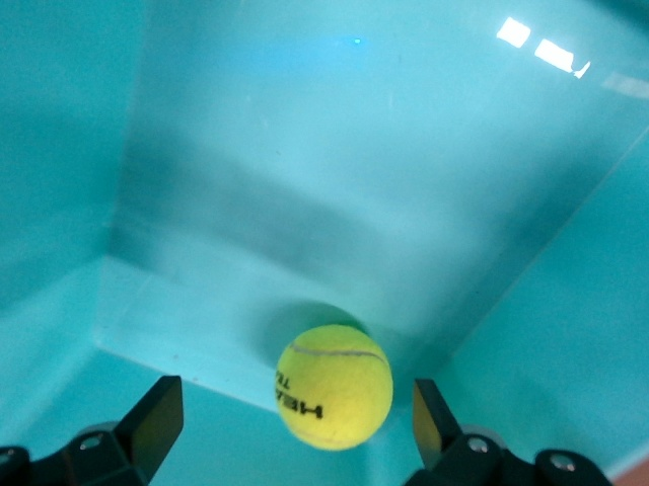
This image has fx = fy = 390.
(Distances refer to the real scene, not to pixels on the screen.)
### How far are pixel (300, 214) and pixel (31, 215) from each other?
about 4.4 in

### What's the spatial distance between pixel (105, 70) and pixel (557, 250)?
about 8.4 in

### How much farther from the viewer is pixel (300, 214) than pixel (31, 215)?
about 1.7 in

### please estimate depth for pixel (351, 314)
about 8.9 in

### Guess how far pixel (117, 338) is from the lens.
about 9.9 in

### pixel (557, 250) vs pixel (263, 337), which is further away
pixel (263, 337)

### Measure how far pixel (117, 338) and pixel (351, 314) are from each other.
about 6.0 in

